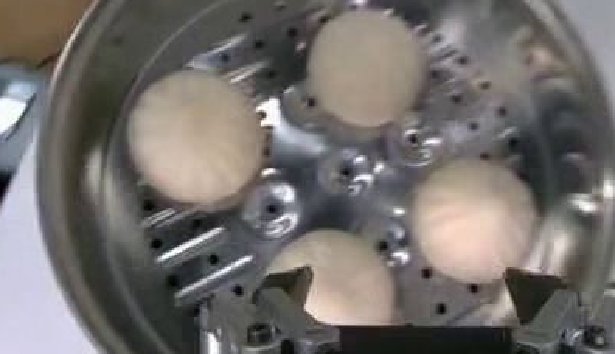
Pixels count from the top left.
The camera sees the steamer located at [118, 72] at a depth of 30.6 centimeters.
From the viewpoint of this photo, the spot at [140, 261] is 30.9 centimeters away.
The spot at [598, 325] appears at a camera distance of 14.7 centimeters.
The spot at [152, 76] lies at roughly 33.6 centimeters from the camera.
Of the spot at [61, 6] and the spot at [541, 187], the lower depth value goes to the spot at [541, 187].
